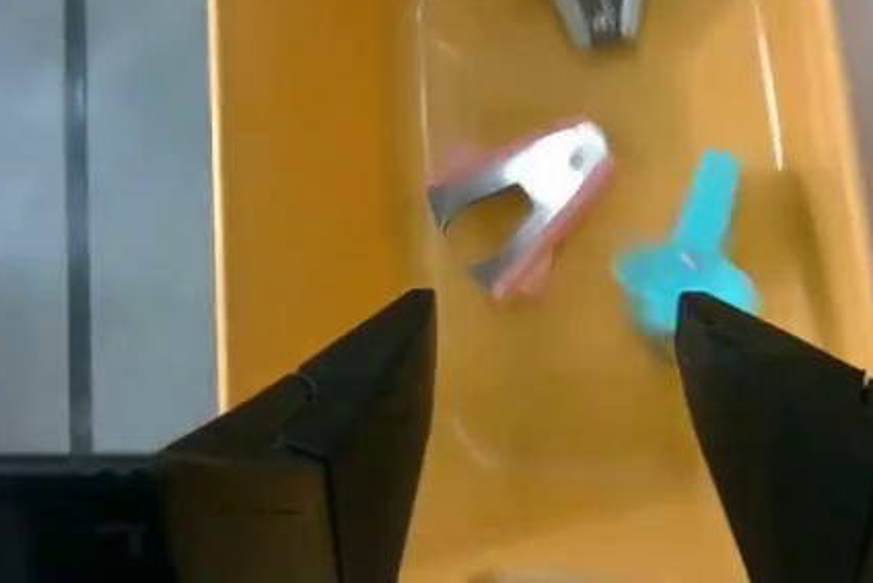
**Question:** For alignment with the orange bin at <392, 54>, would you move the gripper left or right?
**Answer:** left

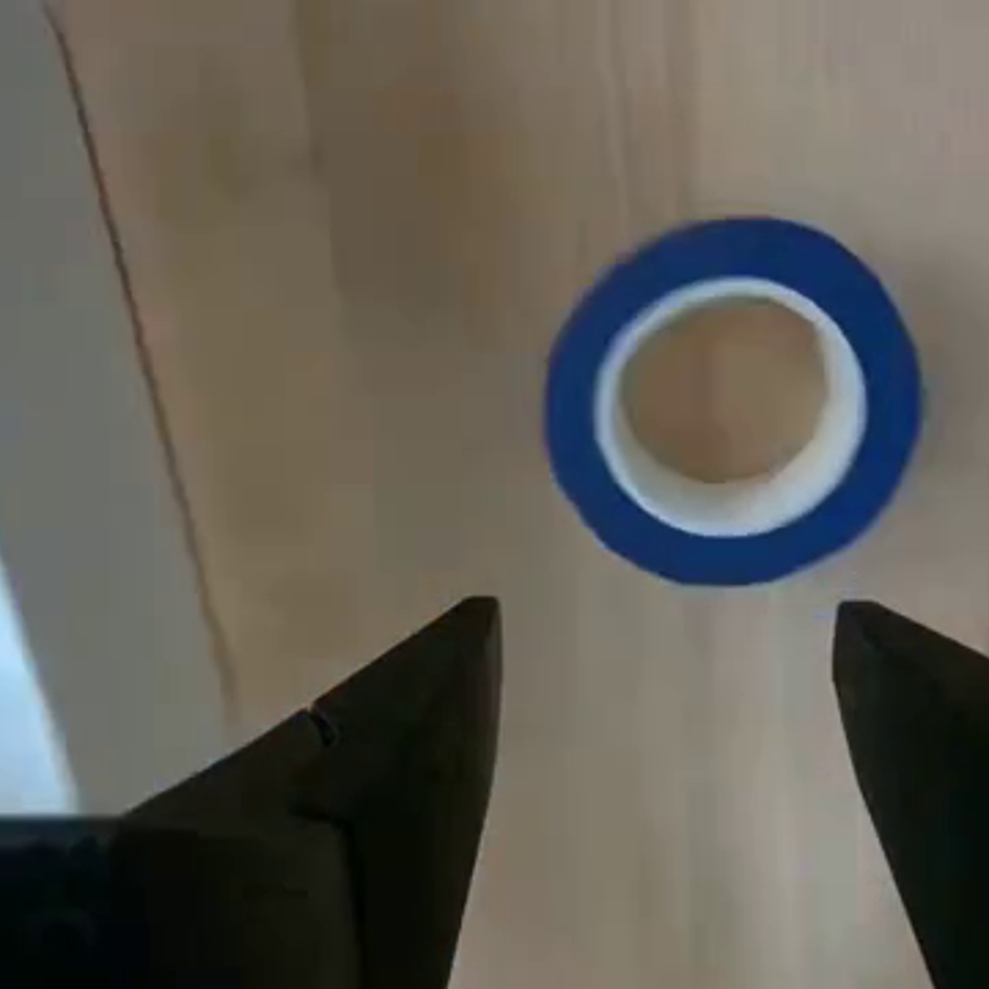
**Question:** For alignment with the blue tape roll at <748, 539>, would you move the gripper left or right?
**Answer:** right

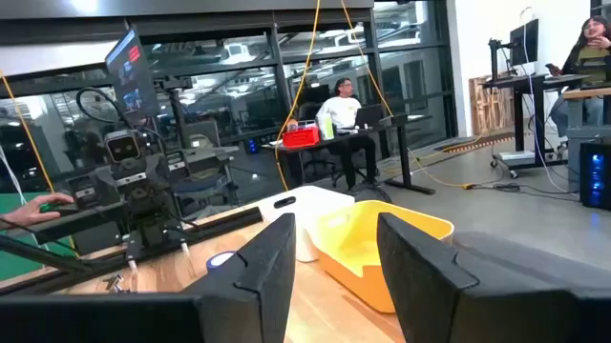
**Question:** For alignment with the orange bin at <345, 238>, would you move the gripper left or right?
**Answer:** right

